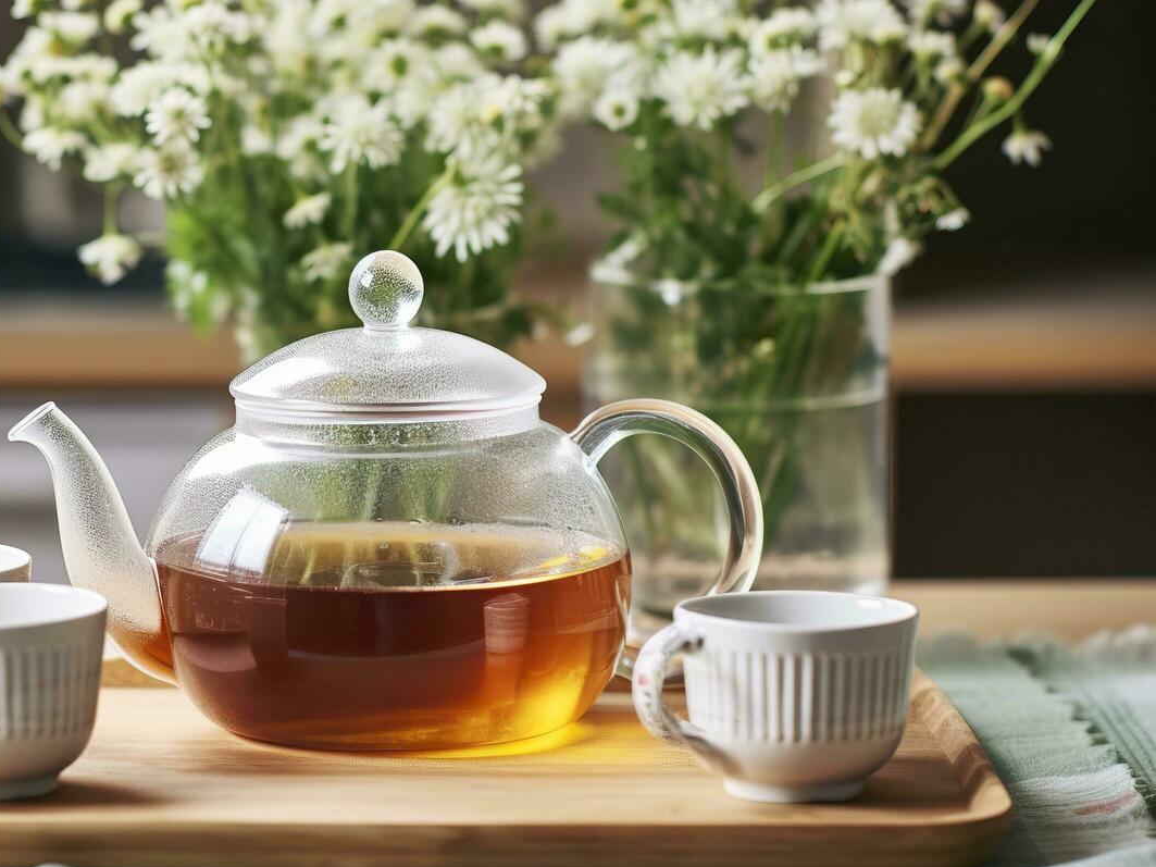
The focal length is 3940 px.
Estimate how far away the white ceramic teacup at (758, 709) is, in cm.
110.8
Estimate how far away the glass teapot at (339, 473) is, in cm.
117.4
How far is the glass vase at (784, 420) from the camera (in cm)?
133.8
